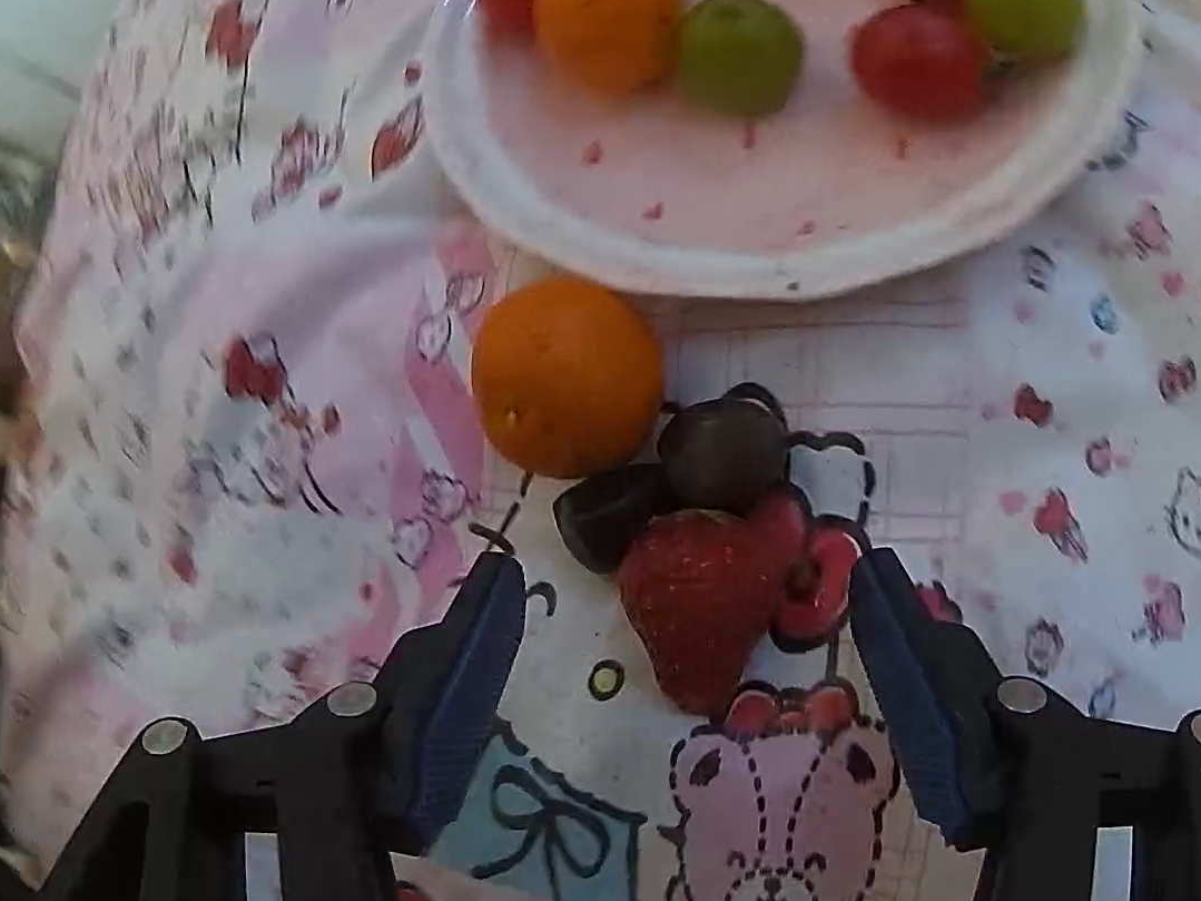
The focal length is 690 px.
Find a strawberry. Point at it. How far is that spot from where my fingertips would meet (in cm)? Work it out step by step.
Where the fingertips would meet: pixel (692, 579), depth: about 12.9 cm
Strawberry: pixel (699, 581), depth: about 12.2 cm
Ahead = object depth - fingertip depth = 12.2 - 12.9 = -0.7 cm
Right of the fingertips: about 0.1 cm
Down from the fingertips: about -0.2 cm
Total distance = sqrt(ahead^2 + right^2 + down^2) = sqrt((-0.7)^2 + 0.1^2 + (-0.2)^2) = 0.7 cm
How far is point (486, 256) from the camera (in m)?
0.179
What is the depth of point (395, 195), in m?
0.188
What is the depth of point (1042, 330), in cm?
13.3
